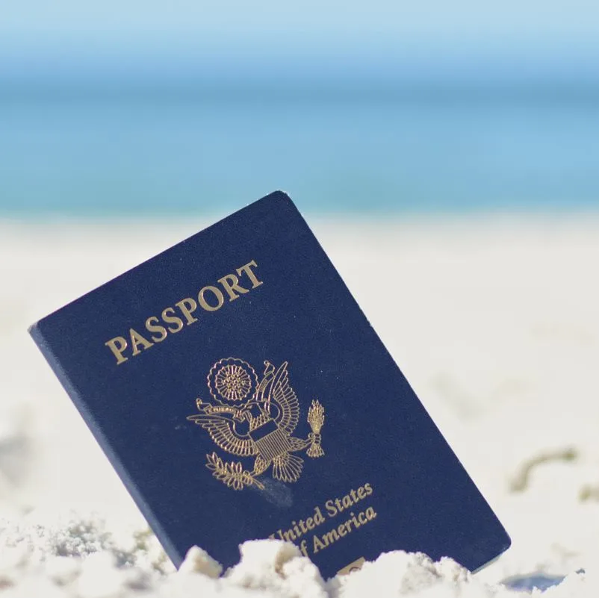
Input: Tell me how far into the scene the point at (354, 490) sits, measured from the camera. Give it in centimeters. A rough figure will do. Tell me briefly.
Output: The camera is separated from the point at (354, 490) by 42 cm.
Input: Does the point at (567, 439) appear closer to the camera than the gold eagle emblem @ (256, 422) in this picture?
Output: No
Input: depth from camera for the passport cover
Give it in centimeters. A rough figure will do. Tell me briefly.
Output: From the lens, the passport cover is about 42 cm away.
